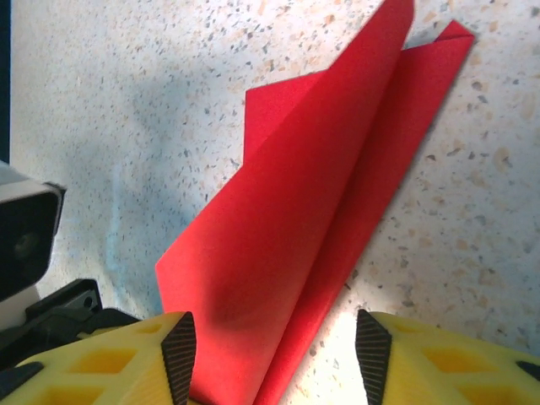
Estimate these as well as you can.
- whats the distance to the folded paper at (312, 218) from the gripper fingers
Measure in cm.
- 3.3 centimetres
